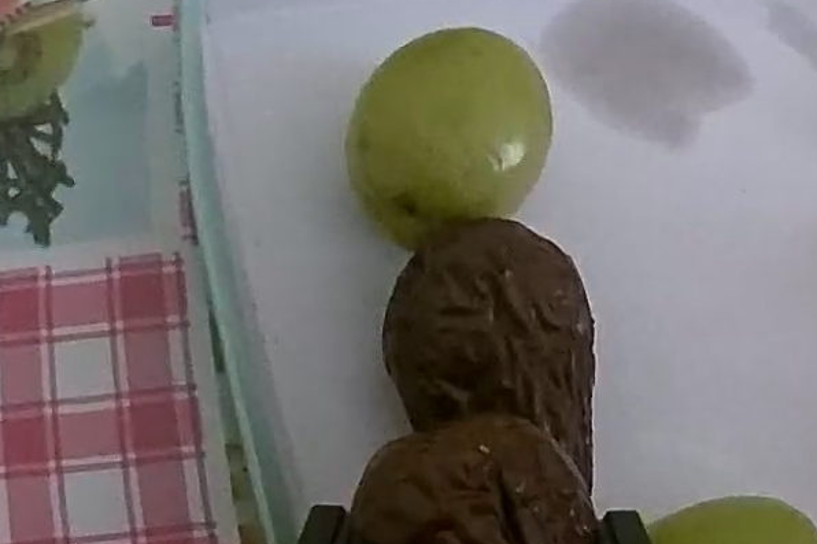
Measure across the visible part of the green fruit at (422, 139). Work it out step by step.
Actual span ≈ 4.1 cm
Opposite edges: (347, 164), (549, 97)
Span in pixels = √((549 − 347)² + (164 − 97)²) = 213 px
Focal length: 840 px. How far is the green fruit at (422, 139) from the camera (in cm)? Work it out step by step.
Distance = focal length × actual span ÷ span in pixels = 840 × 4.1 ÷ 213 = 16.2 cm
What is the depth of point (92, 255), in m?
0.16
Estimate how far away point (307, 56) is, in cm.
18.5
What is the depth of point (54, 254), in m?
0.16
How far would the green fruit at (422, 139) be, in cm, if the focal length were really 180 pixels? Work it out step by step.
Distance = focal length × actual span ÷ span in pixels = 180 × 4.1 ÷ 213 = 3.5 cm
